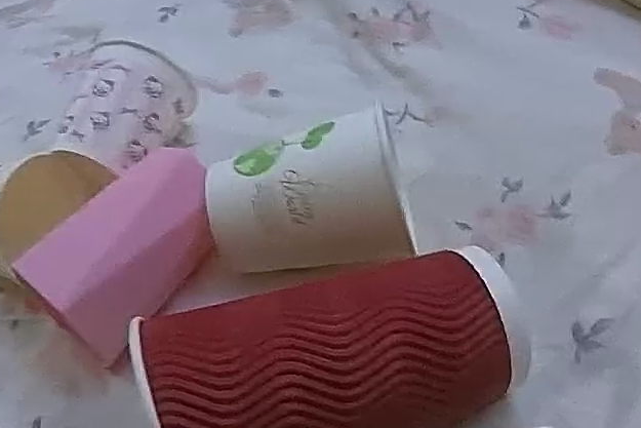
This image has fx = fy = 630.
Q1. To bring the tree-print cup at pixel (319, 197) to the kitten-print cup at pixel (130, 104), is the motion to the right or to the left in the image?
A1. left

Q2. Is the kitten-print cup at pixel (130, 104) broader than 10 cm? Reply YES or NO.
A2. NO

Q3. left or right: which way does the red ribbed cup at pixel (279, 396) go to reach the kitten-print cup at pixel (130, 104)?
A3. left

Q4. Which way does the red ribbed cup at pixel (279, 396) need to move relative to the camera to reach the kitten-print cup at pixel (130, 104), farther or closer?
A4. farther

